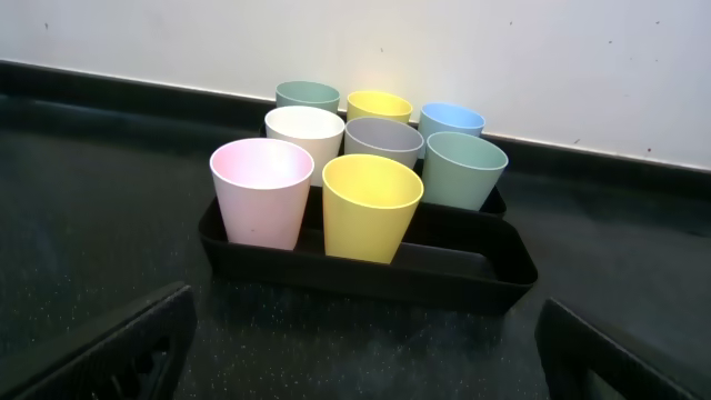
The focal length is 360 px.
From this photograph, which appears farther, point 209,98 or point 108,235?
point 209,98

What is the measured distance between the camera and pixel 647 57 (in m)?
0.42

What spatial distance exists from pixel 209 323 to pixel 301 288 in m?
0.07

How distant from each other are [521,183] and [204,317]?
1.378 ft

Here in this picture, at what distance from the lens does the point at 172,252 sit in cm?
30.0

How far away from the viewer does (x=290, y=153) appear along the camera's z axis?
29.6 centimetres

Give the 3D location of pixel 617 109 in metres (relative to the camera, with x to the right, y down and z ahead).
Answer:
(0.344, -0.116, 0.455)

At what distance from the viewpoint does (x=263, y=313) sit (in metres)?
0.26

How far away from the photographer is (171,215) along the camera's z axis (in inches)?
13.41

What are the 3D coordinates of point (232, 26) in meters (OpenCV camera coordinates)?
(-0.138, -0.211, 0.432)

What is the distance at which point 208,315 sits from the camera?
0.841 feet

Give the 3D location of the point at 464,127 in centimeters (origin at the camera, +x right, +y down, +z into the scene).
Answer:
(13.8, -8.6, 42.3)

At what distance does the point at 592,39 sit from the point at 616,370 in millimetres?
473

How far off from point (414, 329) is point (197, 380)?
0.15m

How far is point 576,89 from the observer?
44.6 centimetres

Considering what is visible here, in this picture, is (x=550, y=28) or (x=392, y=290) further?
(x=550, y=28)

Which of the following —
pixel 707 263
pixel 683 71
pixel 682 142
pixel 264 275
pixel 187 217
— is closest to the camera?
pixel 264 275

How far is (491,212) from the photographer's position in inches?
14.19

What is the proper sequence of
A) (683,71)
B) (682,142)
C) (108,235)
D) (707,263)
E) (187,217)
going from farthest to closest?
1. (682,142)
2. (683,71)
3. (707,263)
4. (187,217)
5. (108,235)

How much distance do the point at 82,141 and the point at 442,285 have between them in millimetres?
436

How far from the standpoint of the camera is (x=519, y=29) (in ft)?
1.36

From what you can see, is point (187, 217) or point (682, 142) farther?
point (682, 142)

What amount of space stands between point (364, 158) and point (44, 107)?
0.47 metres
